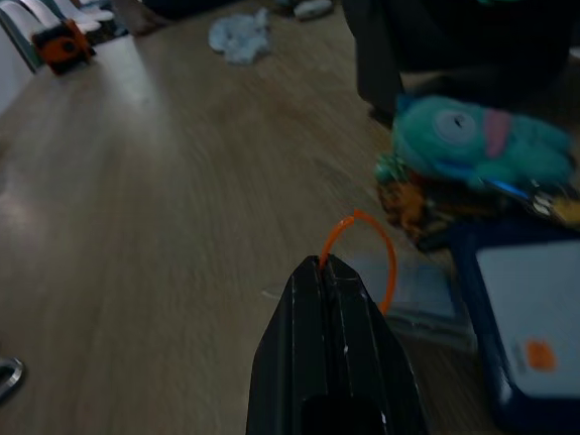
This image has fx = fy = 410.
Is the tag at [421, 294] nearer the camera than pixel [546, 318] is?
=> nope
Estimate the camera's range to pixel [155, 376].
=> The estimated depth of pixel [155, 376] from the camera is 7.6 inches.
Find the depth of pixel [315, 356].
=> The estimated depth of pixel [315, 356] from the camera is 2.7 inches.
